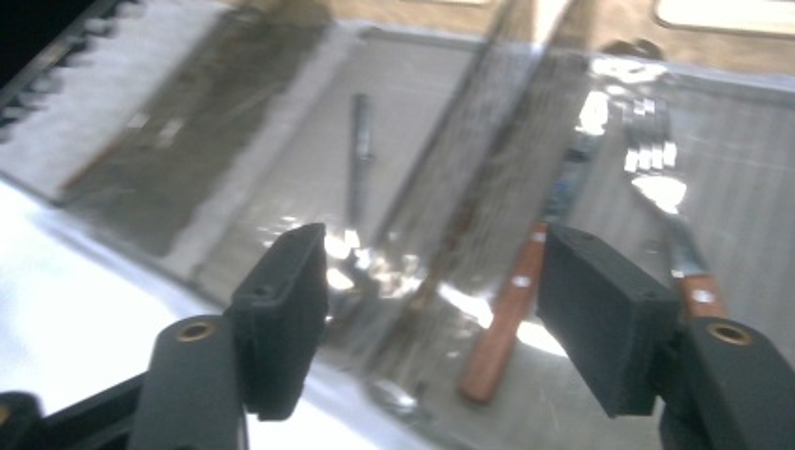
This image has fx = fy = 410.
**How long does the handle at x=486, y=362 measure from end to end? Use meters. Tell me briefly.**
That's around 0.102 m.

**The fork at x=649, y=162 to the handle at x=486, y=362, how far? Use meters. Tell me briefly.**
It's about 0.149 m.

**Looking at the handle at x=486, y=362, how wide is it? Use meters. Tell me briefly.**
Somewhere near 0.015 m.

